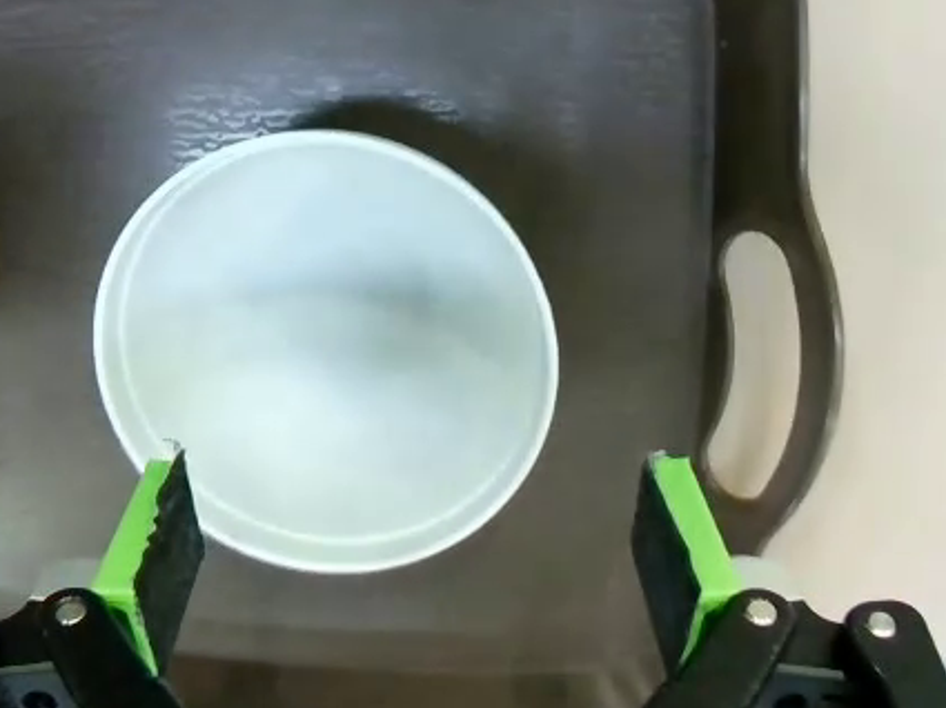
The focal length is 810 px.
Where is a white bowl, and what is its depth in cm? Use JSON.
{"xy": [328, 319], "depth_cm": 23.9}
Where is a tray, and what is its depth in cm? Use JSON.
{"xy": [575, 25], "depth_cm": 21.7}
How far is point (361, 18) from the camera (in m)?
0.22
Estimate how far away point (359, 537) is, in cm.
21.1
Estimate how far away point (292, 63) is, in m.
0.23
